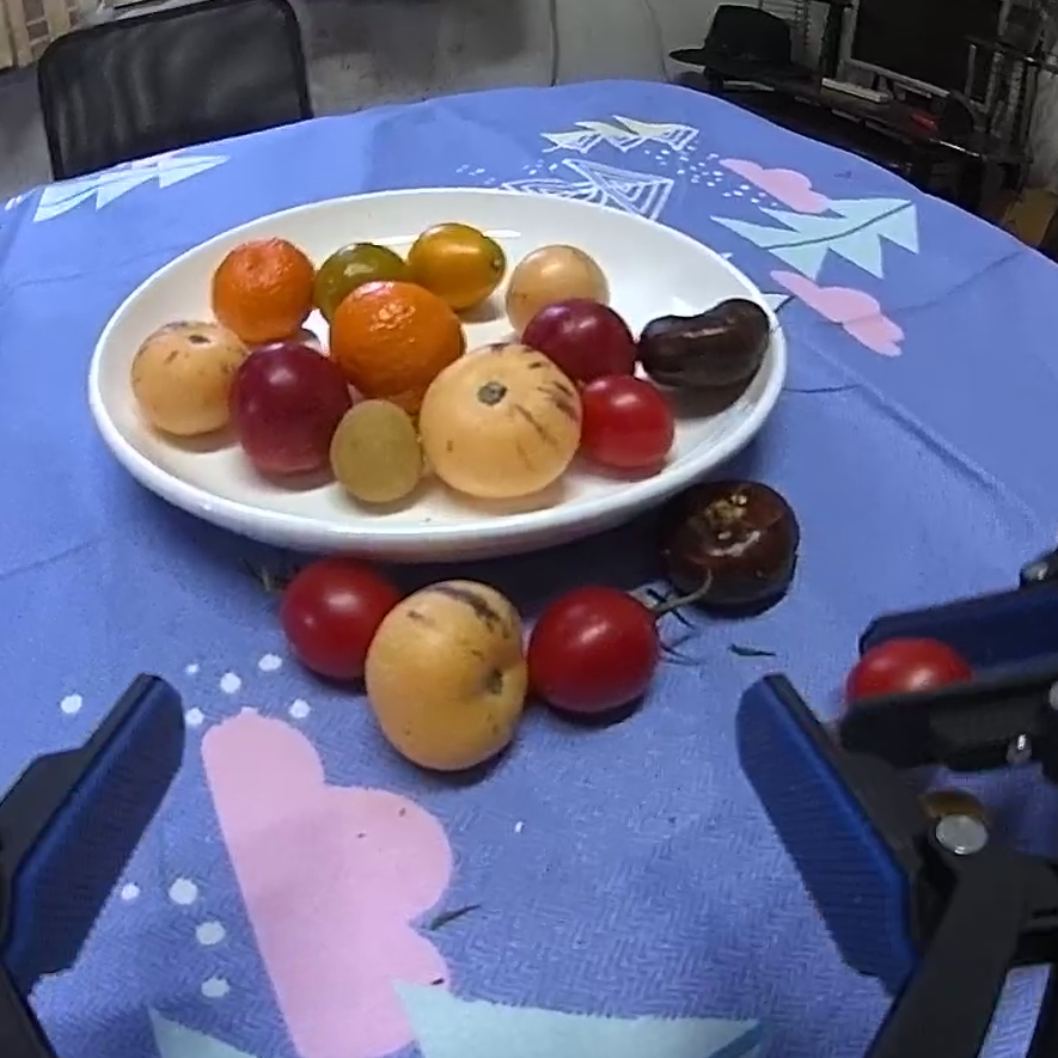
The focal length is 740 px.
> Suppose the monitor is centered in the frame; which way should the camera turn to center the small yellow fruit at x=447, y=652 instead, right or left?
left
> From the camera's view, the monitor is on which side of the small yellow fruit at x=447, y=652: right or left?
right
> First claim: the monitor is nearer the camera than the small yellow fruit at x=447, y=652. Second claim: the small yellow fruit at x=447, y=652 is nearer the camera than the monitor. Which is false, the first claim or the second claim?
the first claim
